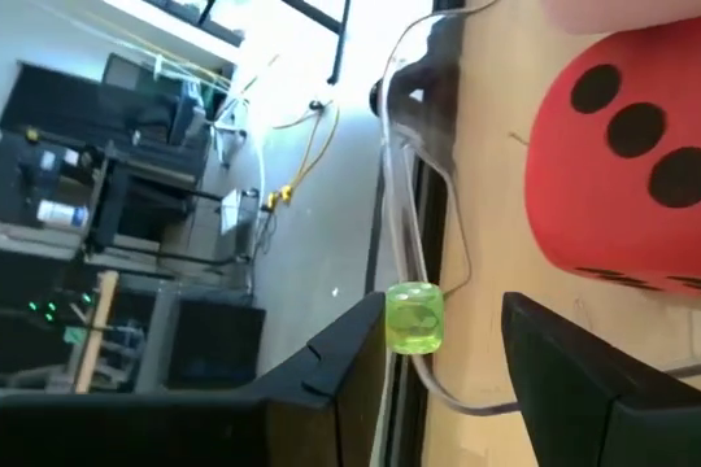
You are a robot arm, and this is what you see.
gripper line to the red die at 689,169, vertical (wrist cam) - 3.4cm up
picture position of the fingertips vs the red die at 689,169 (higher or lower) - lower
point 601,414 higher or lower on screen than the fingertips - lower
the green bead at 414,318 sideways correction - 0.7cm to the left
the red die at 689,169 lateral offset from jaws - 6.8cm to the right
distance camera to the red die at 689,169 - 11.3cm
